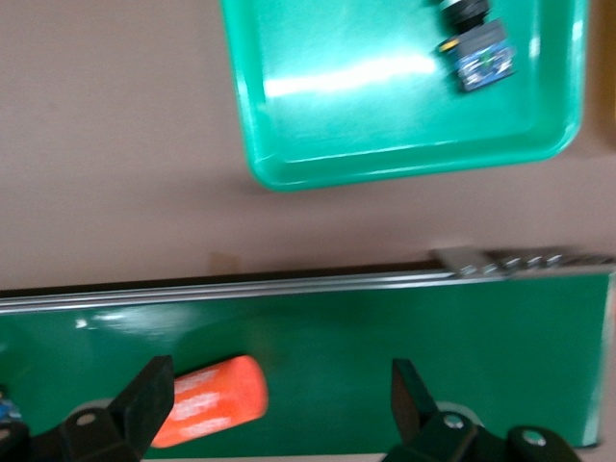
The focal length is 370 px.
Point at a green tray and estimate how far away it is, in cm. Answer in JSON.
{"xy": [404, 144], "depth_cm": 30.8}
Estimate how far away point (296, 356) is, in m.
0.288
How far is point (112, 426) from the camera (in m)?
0.103
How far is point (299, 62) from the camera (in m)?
0.296
